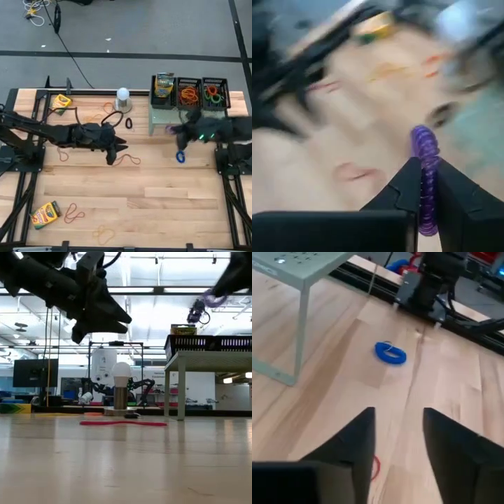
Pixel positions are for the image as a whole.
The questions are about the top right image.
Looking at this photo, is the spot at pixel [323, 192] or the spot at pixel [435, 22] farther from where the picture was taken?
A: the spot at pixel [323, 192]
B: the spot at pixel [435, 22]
B
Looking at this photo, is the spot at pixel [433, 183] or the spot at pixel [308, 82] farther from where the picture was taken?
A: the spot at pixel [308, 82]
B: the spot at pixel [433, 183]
A
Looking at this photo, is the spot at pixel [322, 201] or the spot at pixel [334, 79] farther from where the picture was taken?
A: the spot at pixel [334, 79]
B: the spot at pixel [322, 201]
A
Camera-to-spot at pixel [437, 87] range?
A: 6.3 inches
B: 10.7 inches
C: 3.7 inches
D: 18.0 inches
D
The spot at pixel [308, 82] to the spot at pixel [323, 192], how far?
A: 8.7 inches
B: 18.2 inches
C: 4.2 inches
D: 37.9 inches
A
